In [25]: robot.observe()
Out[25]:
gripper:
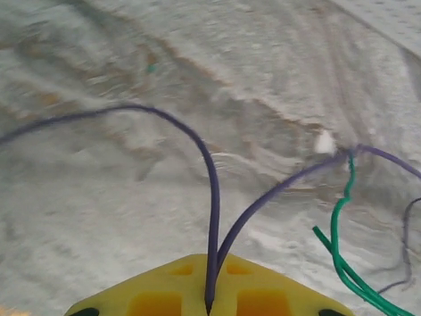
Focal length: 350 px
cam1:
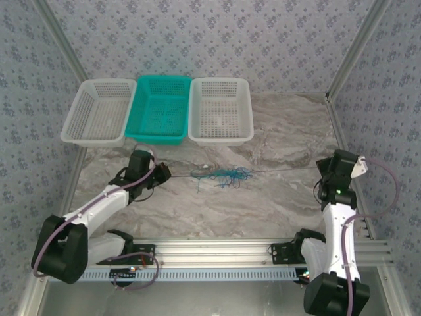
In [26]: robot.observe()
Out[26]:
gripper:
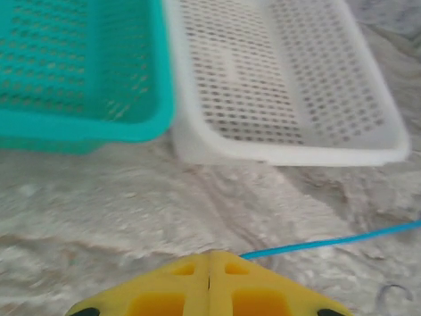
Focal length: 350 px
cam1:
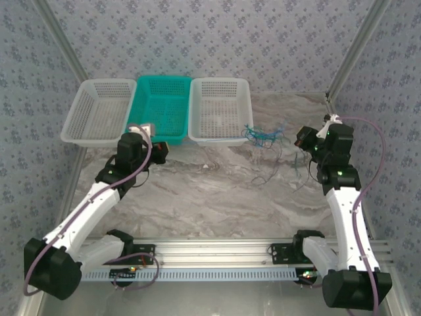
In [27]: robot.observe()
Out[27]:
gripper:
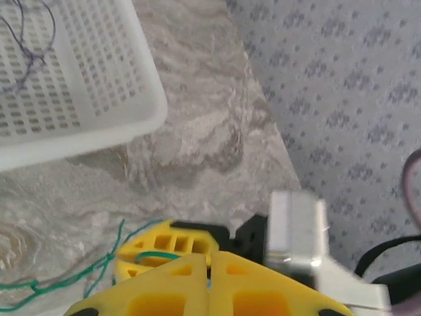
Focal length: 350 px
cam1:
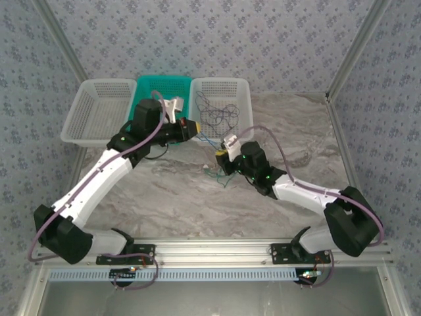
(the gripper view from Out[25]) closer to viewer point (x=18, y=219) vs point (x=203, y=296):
point (x=203, y=296)
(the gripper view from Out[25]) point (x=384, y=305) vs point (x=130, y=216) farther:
point (x=384, y=305)
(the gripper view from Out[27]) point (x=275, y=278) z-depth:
77 millimetres
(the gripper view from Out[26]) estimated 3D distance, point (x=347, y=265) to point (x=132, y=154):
265 millimetres
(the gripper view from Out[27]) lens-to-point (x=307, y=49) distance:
727 millimetres
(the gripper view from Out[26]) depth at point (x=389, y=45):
703 millimetres
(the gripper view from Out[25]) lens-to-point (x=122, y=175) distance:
155 millimetres
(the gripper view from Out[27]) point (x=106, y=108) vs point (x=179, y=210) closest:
point (x=106, y=108)
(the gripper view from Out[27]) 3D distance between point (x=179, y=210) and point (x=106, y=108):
170 millimetres
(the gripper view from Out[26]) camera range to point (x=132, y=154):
331 millimetres
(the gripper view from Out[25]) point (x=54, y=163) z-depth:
139 millimetres
